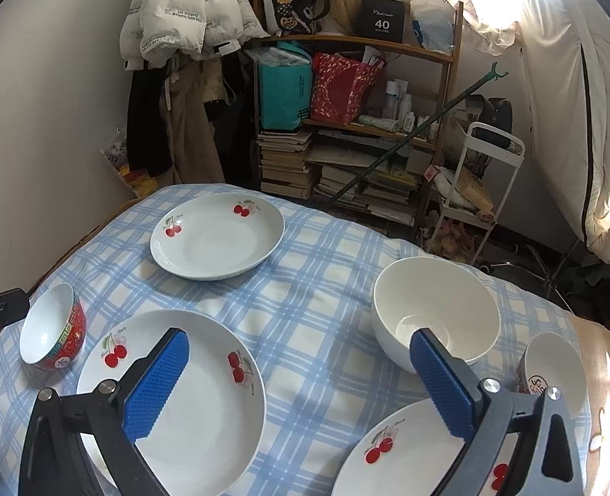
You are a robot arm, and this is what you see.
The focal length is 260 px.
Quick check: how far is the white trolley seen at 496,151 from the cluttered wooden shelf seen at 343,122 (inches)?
I get 20.2 inches.

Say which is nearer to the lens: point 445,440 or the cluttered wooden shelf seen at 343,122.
Point 445,440 is the nearer one.

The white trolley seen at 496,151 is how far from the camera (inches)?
About 20.9 inches from the camera.

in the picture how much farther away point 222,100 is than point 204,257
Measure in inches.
Estimated 22.2 inches.

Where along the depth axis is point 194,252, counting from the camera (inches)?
Estimated at 13.2 inches.

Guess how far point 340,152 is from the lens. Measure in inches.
Close to 37.4 inches.

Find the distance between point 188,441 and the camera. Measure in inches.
Looks like 6.2 inches.

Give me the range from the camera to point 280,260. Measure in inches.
Approximately 12.9 inches.

